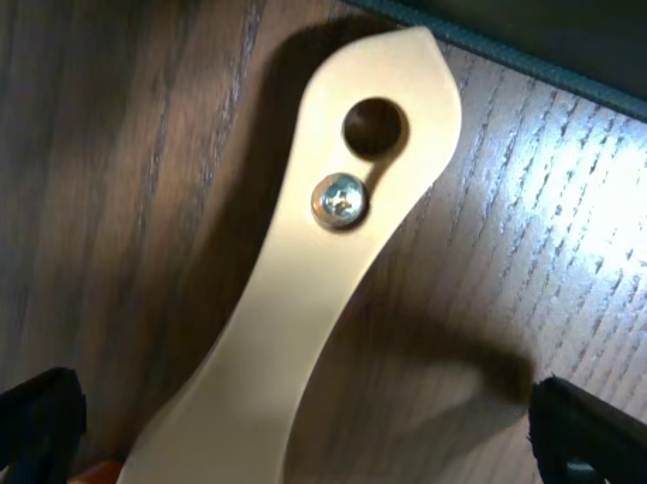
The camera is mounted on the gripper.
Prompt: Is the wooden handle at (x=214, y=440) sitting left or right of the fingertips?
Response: left

